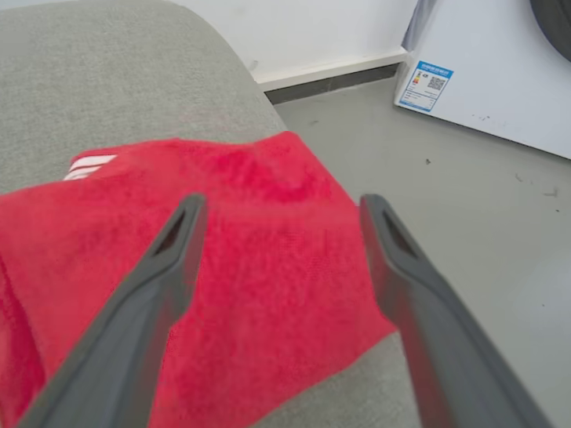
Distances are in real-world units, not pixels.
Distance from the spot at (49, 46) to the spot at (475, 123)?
Taking depth into account, the spot at (475, 123) and the spot at (49, 46) are 813 millimetres apart.
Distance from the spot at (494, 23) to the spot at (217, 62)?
Taking depth into account, the spot at (217, 62) and the spot at (494, 23) are 580 millimetres apart.
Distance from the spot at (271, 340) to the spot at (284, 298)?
Taking depth into account, the spot at (284, 298) and the spot at (271, 340) are 18 millimetres apart.
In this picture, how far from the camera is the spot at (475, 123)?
From where the picture was taken, the spot at (475, 123) is about 827 millimetres away.
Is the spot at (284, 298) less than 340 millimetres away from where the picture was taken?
yes
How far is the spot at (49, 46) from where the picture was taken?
The spot at (49, 46) appears at a camera distance of 282 millimetres.
